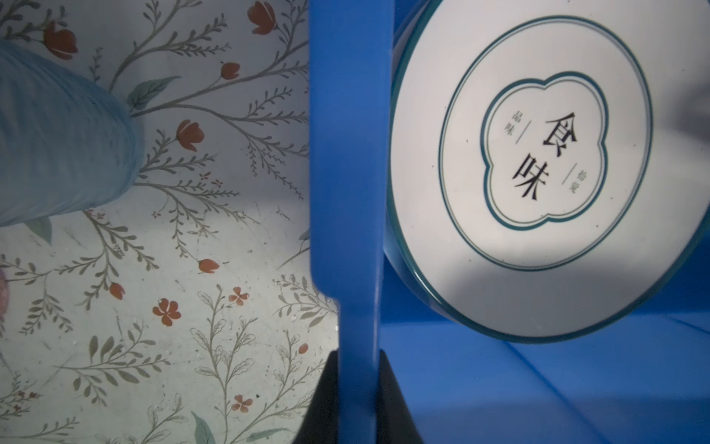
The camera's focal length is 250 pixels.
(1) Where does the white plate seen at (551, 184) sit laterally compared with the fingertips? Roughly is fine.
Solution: 12 centimeters right
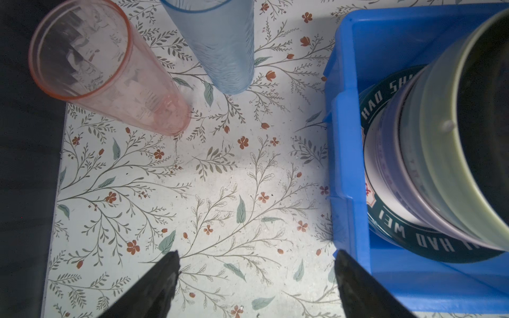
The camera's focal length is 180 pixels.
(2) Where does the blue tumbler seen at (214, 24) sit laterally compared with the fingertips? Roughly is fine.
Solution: 3 centimeters left
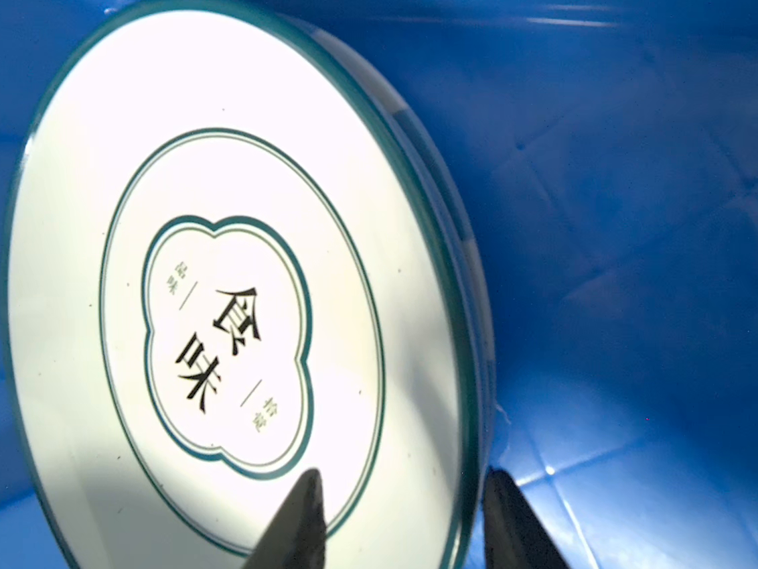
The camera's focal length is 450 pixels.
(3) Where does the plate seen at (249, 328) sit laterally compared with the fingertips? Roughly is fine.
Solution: 5 centimeters left
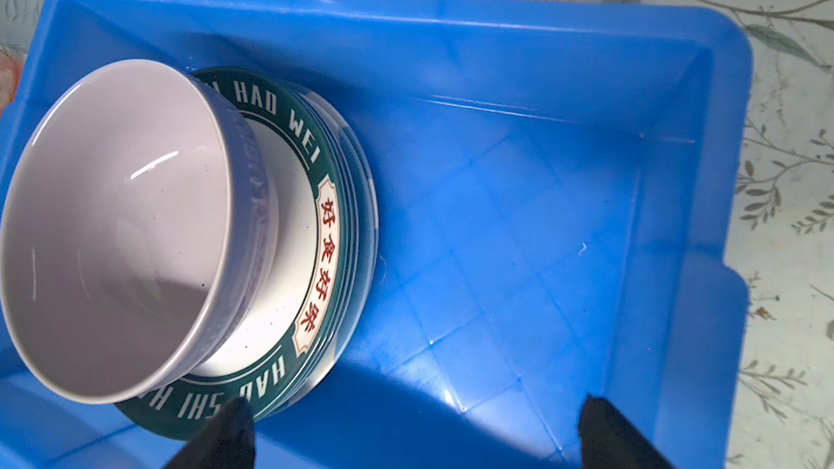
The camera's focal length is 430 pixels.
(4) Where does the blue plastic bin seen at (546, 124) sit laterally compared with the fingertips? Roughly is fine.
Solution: 7 centimeters right
